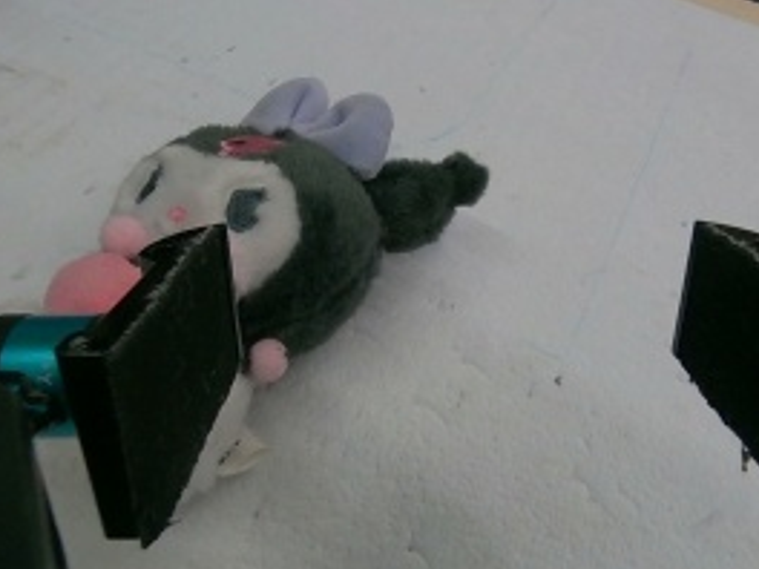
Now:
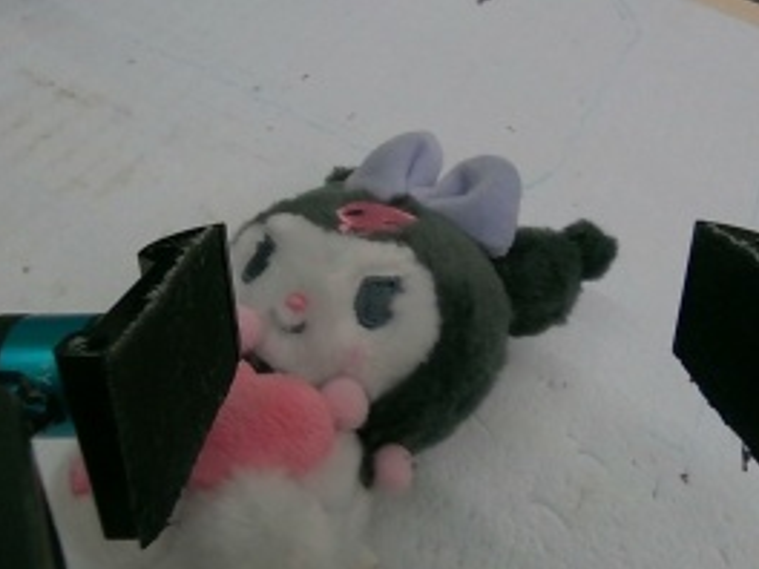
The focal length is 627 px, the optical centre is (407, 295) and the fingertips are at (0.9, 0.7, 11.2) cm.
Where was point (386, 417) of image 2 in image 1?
[256, 309]
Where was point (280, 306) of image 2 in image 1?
[163, 218]
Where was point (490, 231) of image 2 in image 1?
[357, 155]
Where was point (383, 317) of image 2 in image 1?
[251, 222]
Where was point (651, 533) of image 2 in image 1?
[520, 425]
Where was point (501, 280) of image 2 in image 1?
[370, 198]
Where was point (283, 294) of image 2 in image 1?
[166, 208]
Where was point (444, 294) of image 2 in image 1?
[305, 202]
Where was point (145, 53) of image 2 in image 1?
[81, 31]
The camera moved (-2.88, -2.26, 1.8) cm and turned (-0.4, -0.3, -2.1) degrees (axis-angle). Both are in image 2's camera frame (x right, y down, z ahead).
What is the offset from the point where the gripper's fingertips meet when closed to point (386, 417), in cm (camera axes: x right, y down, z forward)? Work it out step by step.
Same point in image 1: (256, 309)
Lens distortion: small
Corrected for the turn = (256, 309) rotated by (0.4, 0.3, 2.1) degrees = (259, 299)
Parallax in x = 259 - 386 = -127 px
Pixels from centre = 259 - 407 = -148 px
Depth = (focal length * move right - pixels from centre * move ahead) / parallax = (627 * (-2.88) - (-148) * 1.8) / (-127) = (-1805.76 - (-266.4)) / (-127) = -1539.36 / (-127) = 12.1 cm
Right of the camera = (x - centre x) * depth / focal length = (386 - 407) * 12.1 / 627 = -0.4 cm
Down from the camera = (y - centre y) * depth / focal length = (417 - 295) * 12.1 / 627 = 2.4 cm
From the fingertips = (right, down, depth) - fingertips = (-0.4, 2.4, 12.1) - (0.9, 0.7, 11.2) = (-1.3, 1.7, 0.9) cm
Would the fingertips close on that exact spot? no
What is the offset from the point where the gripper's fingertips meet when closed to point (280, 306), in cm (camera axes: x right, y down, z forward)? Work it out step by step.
Same point in image 1: (163, 218)
Lens distortion: small
Corrected for the turn = (163, 218) rotated by (0.4, 0.3, 2.1) degrees = (170, 205)
Parallax in x = 170 - 280 = -110 px
Pixels from centre = 170 - 407 = -237 px
Depth = (focal length * move right - pixels from centre * move ahead) / parallax = (627 * (-2.88) - (-237) * 1.8) / (-110) = (-1805.76 - (-426.6)) / (-110) = -1379.16 / (-110) = 12.5 cm
Right of the camera = (x - centre x) * depth / focal length = (280 - 407) * 12.5 / 627 = -2.5 cm
Down from the camera = (y - centre y) * depth / focal length = (306 - 295) * 12.5 / 627 = 0.2 cm
From the fingertips = (right, down, depth) - fingertips = (-2.5, 0.2, 12.5) - (0.9, 0.7, 11.2) = (-3.4, -0.5, 1.3) cm
Would the fingertips close on that exact spot? maybe
